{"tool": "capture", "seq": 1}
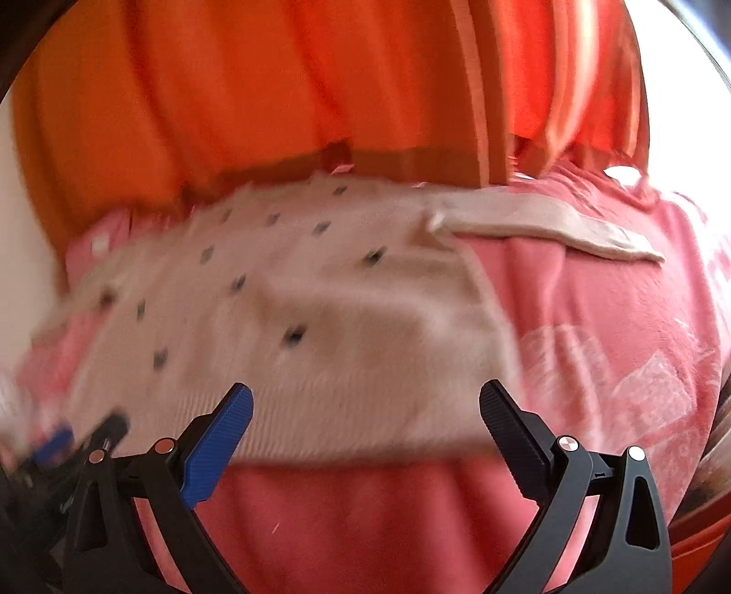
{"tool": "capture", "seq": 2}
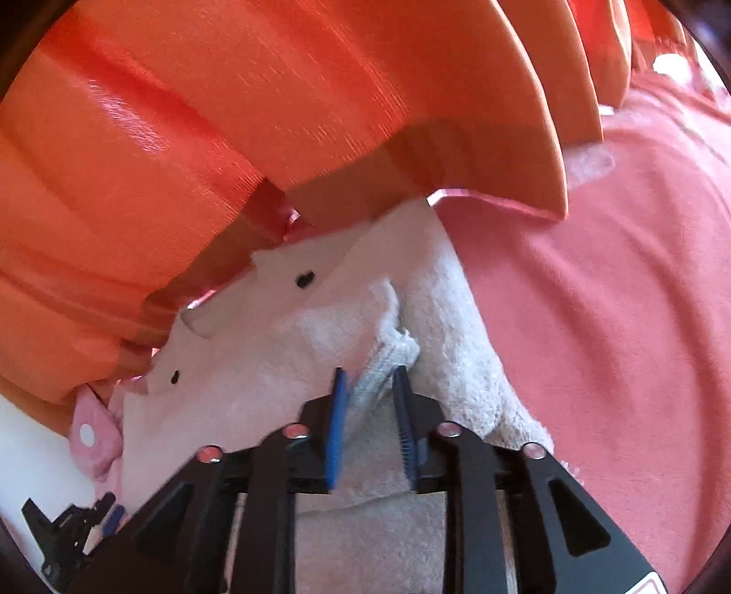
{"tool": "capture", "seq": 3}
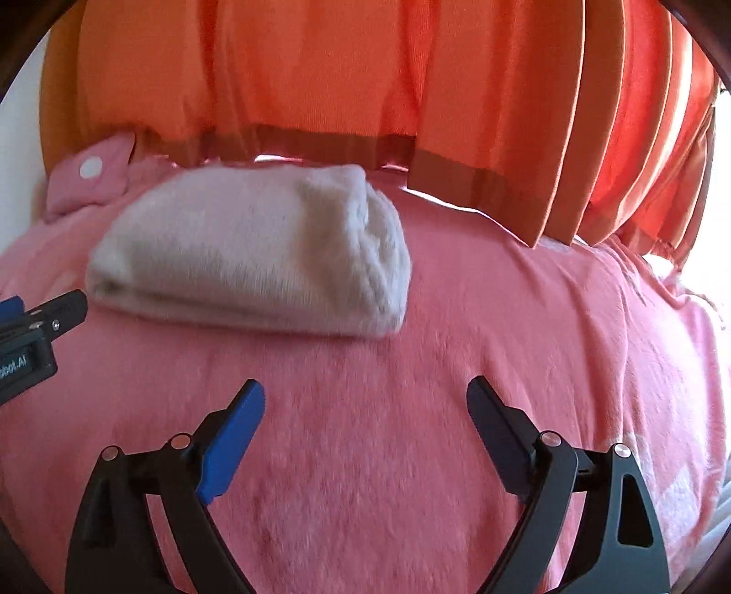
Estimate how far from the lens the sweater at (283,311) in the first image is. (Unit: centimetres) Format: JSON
{"value_cm": 21.1}
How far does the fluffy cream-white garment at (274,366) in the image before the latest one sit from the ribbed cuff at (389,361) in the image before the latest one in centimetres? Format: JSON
{"value_cm": 10.3}
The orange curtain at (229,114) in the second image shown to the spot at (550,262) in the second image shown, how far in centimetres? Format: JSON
{"value_cm": 26.5}
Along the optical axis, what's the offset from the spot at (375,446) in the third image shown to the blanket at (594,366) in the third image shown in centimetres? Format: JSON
{"value_cm": 5.2}
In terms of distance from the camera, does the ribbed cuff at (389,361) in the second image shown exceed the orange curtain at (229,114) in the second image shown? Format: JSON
{"value": false}
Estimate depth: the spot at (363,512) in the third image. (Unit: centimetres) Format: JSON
{"value_cm": 13.1}
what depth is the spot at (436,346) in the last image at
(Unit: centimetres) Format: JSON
{"value_cm": 22.6}
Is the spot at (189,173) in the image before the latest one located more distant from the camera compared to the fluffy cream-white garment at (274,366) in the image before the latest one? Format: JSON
{"value": true}
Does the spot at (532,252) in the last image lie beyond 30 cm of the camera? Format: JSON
{"value": true}
